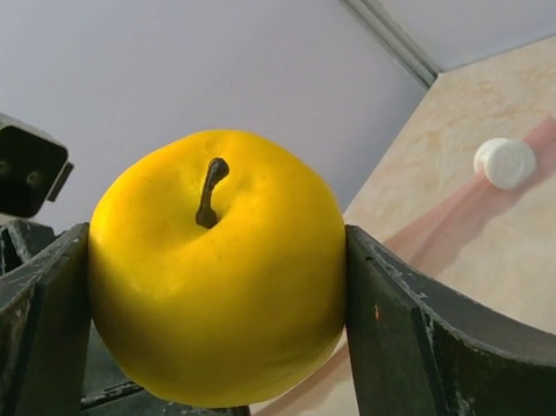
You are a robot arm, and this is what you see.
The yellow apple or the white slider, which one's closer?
Closer: the yellow apple
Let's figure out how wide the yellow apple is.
It measures about 2.5 inches.
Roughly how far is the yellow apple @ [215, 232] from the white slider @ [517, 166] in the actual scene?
Estimated: 18.3 inches.
